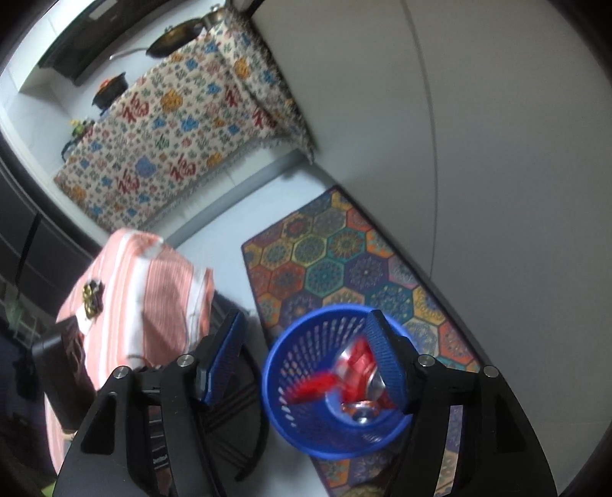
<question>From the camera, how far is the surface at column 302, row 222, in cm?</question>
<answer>Approximately 90.9 centimeters</answer>
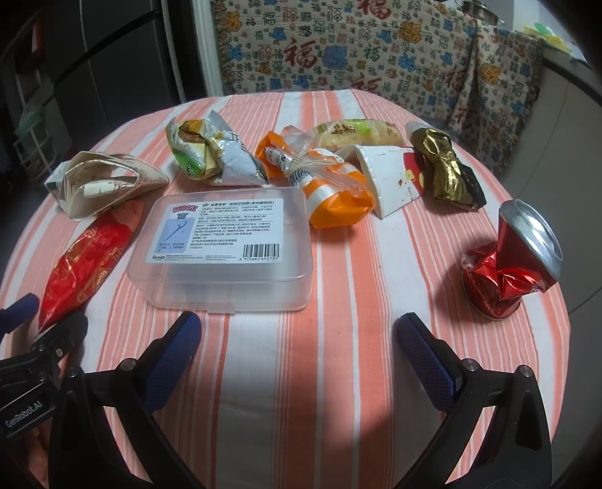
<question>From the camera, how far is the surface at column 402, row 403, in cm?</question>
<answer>Approximately 8.5 centimeters</answer>
